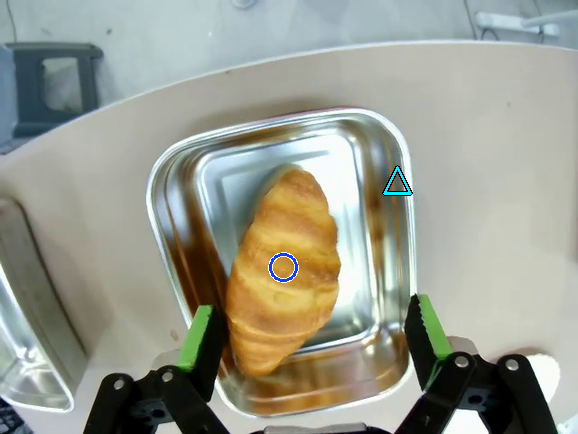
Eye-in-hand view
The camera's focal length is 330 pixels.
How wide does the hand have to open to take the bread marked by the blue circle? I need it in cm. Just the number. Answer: 6.3
